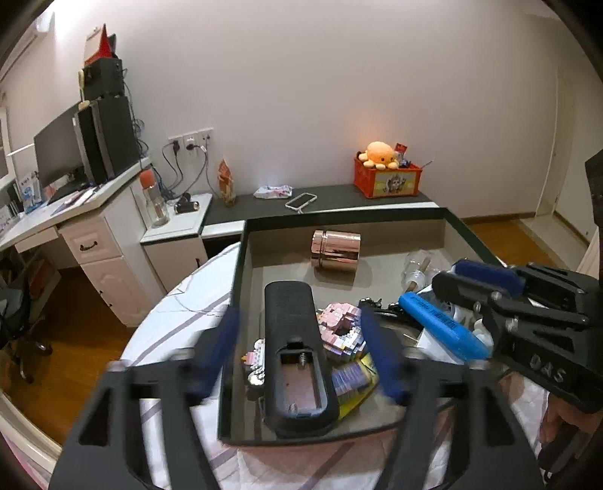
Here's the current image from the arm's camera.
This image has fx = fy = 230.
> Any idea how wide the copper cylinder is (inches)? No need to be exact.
about 2 inches
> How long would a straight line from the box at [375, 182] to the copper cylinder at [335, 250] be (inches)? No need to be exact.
about 37 inches
